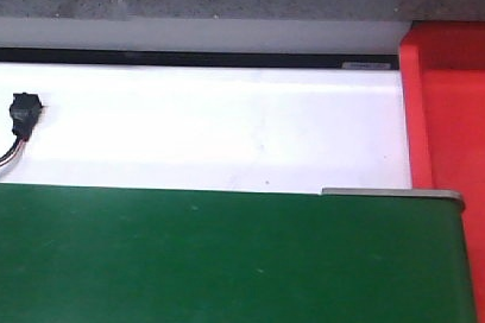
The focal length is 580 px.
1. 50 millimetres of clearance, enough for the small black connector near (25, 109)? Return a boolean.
True
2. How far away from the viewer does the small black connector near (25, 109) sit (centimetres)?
Around 46.8 centimetres.
